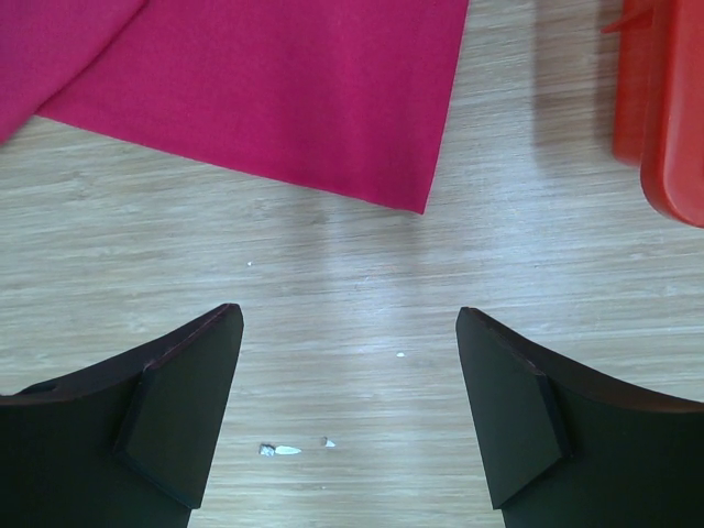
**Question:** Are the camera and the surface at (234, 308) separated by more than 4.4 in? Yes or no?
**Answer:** yes

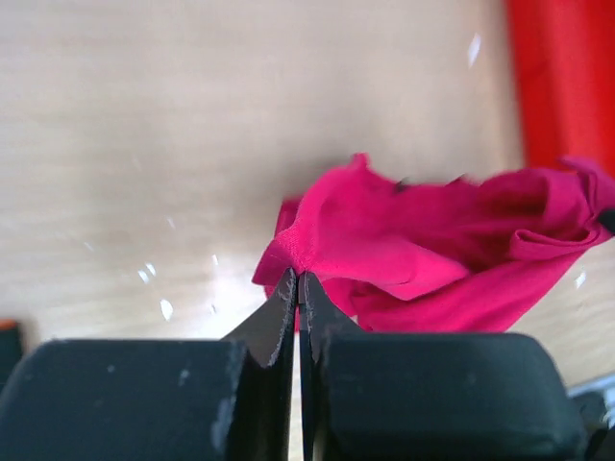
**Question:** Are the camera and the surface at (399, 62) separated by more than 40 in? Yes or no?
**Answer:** no

